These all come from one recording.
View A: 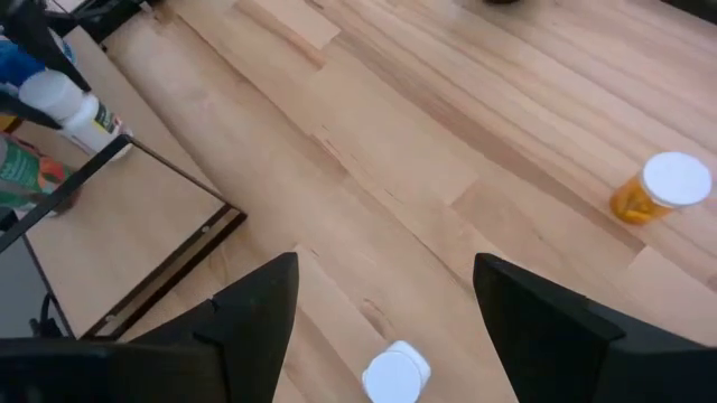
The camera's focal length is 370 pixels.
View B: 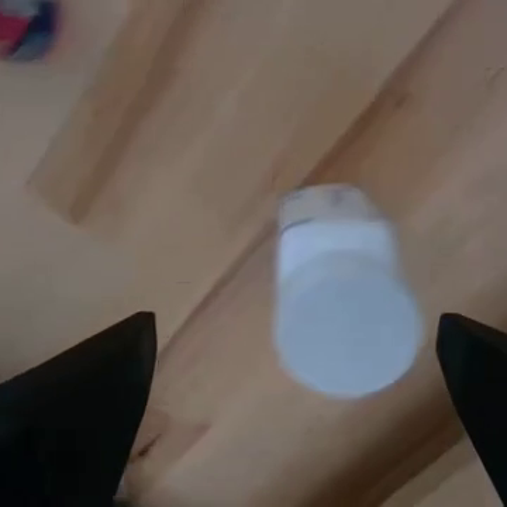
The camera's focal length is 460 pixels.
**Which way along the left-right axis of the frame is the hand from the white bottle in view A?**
right

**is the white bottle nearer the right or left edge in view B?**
right

